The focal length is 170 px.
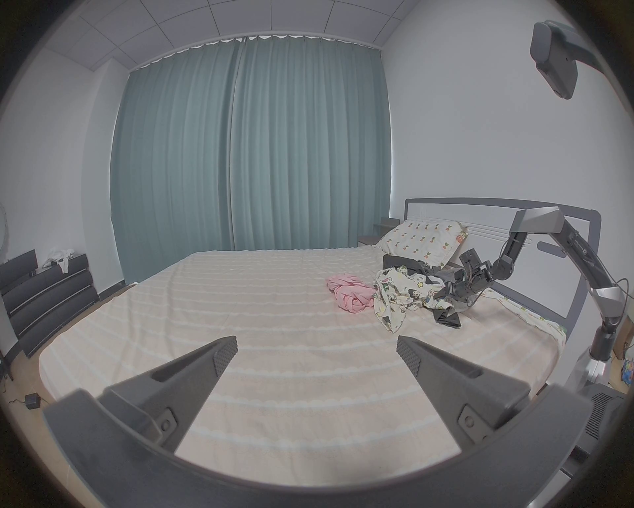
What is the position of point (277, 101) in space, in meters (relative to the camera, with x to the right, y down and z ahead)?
(-0.383, -1.499, 1.314)

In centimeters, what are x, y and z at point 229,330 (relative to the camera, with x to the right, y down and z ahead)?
(-26.1, 23.0, 45.2)

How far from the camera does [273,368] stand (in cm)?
34.0

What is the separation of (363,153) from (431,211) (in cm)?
97.2

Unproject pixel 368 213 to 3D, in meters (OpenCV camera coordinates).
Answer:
(0.585, -0.451, 1.844)

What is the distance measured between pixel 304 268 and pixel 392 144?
167.7 centimetres

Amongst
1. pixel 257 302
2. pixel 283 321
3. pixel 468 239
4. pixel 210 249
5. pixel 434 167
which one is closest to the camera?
pixel 283 321

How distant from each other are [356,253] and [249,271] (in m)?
0.780

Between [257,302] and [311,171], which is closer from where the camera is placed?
[257,302]

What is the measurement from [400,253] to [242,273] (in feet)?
3.335

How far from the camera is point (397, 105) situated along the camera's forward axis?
134.6 centimetres

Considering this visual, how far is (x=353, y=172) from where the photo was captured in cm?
165.3

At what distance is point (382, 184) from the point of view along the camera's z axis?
1.742m

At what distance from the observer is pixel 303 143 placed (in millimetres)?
1457

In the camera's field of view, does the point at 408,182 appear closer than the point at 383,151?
Yes

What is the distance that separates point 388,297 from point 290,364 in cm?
39.1

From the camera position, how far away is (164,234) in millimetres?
1449

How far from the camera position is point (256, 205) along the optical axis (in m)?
1.553

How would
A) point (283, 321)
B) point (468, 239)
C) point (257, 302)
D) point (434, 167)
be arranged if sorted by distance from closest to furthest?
point (283, 321) < point (257, 302) < point (468, 239) < point (434, 167)

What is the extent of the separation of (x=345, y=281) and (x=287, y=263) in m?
0.545

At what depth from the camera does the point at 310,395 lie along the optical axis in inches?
10.92

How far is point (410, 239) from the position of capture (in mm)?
1137

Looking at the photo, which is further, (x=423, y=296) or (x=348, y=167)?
(x=348, y=167)
